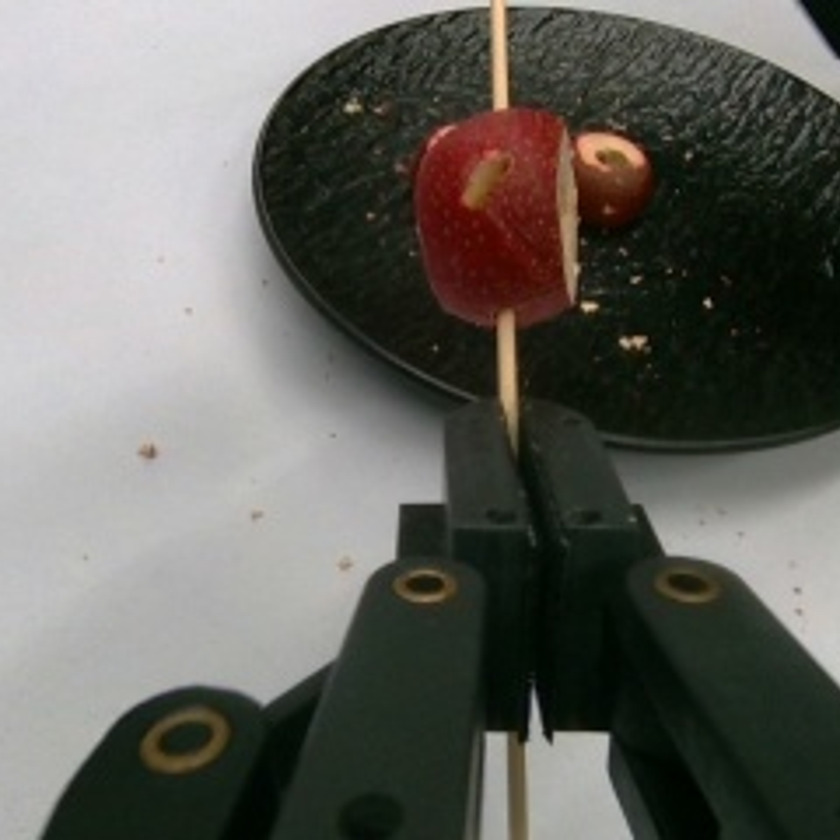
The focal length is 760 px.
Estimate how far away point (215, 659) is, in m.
0.154
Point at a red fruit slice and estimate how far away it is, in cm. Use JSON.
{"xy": [491, 183], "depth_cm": 8.7}
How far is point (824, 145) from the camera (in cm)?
25.8
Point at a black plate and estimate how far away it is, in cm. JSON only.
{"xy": [761, 323], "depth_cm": 21.0}
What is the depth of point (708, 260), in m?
0.230
